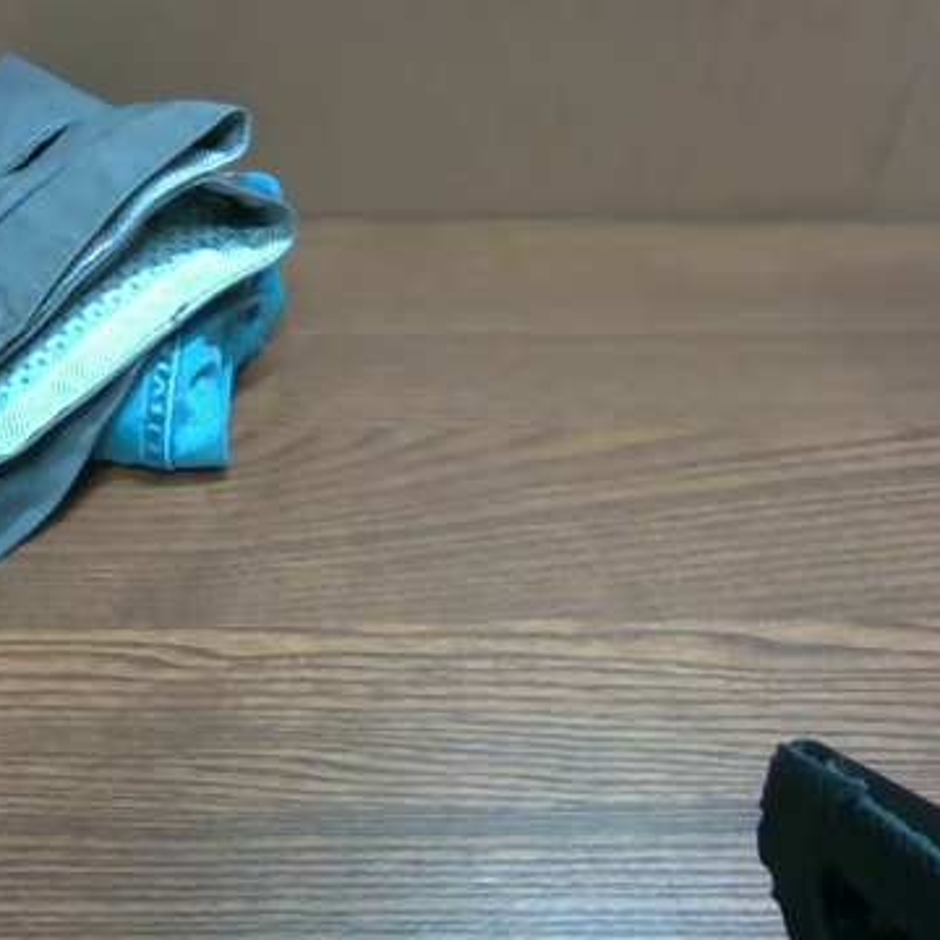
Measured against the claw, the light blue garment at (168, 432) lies left.
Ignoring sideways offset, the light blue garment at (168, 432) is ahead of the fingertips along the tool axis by 0.263 m.
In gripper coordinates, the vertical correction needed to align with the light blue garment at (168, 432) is 0.072 m down.
